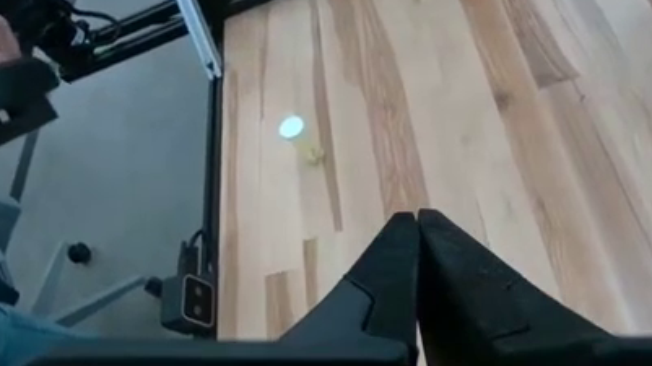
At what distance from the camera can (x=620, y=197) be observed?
435mm

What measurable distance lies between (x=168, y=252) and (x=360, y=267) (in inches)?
72.81

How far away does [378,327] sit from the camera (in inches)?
2.46

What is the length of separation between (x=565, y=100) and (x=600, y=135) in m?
0.052

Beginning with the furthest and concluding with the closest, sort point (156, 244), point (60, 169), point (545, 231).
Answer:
point (60, 169)
point (156, 244)
point (545, 231)

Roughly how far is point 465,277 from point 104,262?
6.715 feet

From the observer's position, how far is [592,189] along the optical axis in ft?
1.471

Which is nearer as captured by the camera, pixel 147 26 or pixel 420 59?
pixel 420 59

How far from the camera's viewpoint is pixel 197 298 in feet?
1.745

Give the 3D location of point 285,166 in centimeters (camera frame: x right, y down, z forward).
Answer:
(-4.5, -1.9, 61.0)

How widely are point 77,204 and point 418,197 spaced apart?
6.423ft

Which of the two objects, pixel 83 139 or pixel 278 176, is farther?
pixel 83 139

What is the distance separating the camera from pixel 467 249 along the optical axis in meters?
0.085

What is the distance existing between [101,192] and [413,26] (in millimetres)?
1807

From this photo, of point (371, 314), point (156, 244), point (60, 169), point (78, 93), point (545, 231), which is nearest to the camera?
point (371, 314)

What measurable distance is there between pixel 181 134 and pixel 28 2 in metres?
1.366

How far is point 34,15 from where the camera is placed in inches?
29.73

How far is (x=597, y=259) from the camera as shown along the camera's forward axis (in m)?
0.422

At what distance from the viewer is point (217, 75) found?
2.403 ft

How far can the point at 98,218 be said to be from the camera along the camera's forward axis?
6.781 feet

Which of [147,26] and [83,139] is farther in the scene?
[83,139]

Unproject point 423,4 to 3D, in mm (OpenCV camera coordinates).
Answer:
(121, -222, 638)

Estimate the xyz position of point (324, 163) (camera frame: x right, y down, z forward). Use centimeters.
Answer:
(-0.1, -2.2, 58.9)
